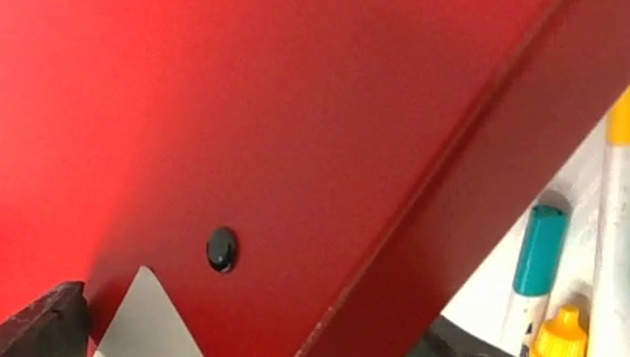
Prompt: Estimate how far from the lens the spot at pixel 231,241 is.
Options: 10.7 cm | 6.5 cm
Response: 10.7 cm

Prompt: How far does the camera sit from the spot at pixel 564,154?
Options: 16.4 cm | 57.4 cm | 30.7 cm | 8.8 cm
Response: 8.8 cm

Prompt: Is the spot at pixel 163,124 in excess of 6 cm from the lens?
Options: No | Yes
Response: Yes

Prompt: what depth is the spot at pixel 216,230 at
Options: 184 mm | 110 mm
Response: 110 mm

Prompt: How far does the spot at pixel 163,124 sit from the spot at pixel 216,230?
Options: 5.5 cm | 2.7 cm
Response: 2.7 cm

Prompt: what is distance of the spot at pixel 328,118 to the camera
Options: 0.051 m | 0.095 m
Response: 0.095 m

